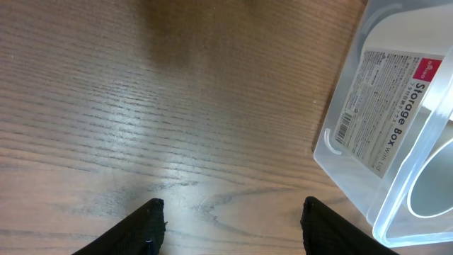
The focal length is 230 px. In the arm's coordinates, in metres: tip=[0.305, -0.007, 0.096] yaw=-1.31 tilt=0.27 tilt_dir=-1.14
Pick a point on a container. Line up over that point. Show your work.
Container: at (384, 149)
Going straight down, the gripper lands at: (195, 118)
Error right in the picture ≈ 0.109 m
Error up in the picture ≈ 0.001 m
Picture right, in the arm's axes = (cos(yaw), sin(yaw)) = (cos(-1.31), sin(-1.31)) = (0.258, -0.966)
Picture up, in the arm's axes = (-sin(yaw), cos(yaw)) = (0.966, 0.258)
Move = error right * picture right + error up * picture up = 0.109 * (0.258, -0.966) + 0.001 * (0.966, 0.258) = (0.029, -0.105) m
Target = tip + move = (0.305, -0.007) + (0.029, -0.105) = (0.334, -0.112) m
Length of the move = sqrt(0.029^2 + (-0.105)^2) = 0.109 m
Lined up to begin with (within 0.02 m)? 0.109 >= 0.02, so no
